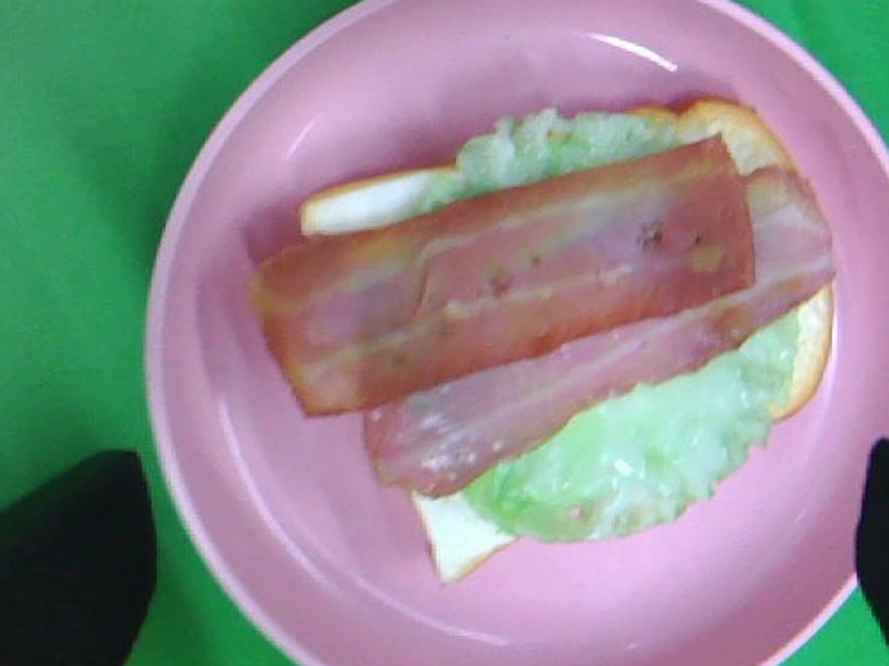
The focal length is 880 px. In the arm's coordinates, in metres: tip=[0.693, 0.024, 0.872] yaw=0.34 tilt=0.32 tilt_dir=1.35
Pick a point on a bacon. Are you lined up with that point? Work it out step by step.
Bacon: at (528, 291)
Going straight down, the gripper lands at: (425, 361)
Error right in the picture ≈ 0.026 m
Error up in the picture ≈ 0.017 m
Picture right, in the arm's axes = (cos(yaw), sin(yaw)) = (cos(0.34), sin(0.34)) = (0.943, 0.333)
Picture up, in the arm's axes = (-sin(yaw), cos(yaw)) = (-0.333, 0.943)
Move = error right × picture right + error up × picture up = 0.026 × (0.943, 0.333) + 0.017 × (-0.333, 0.943) = (0.019, 0.025) m
Target = tip + move = (0.693, 0.024) + (0.019, 0.025) = (0.712, 0.049) m
Distance to move = √(0.019² + 0.025²) = 0.031 m
Lined up (within 0.02 m)? 0.031 ≥ 0.02, so no
